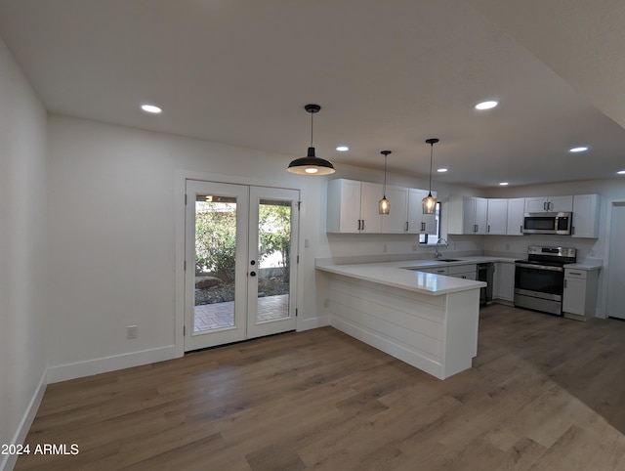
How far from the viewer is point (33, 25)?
1.57 meters

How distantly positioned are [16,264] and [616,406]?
4.86 meters

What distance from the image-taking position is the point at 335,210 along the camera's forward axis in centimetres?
445

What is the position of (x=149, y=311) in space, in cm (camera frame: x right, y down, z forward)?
(-181, 84, 332)

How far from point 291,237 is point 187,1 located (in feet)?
10.3

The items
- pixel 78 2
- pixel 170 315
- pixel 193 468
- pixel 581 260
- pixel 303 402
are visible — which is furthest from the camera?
pixel 581 260

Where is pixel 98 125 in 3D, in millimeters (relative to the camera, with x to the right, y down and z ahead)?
(-2155, -1105, 3002)

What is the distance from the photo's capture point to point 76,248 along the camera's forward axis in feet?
9.66

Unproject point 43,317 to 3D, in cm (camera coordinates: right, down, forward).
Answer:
(-247, 75, 274)

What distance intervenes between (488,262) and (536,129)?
375 centimetres

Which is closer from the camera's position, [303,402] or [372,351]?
[303,402]

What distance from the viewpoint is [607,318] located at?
536cm

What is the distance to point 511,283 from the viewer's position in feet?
19.7

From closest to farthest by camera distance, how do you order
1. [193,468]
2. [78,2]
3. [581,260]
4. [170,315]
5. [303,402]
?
1. [78,2]
2. [193,468]
3. [303,402]
4. [170,315]
5. [581,260]

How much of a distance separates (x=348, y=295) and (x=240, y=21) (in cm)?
355

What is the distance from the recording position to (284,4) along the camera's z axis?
138cm

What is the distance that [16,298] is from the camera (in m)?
1.97

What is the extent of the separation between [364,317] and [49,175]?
3786 millimetres

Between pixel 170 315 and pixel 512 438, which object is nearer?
pixel 512 438

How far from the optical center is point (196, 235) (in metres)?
3.58

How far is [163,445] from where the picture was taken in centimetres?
209

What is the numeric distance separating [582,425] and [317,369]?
2.26 metres

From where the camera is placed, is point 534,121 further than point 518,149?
No
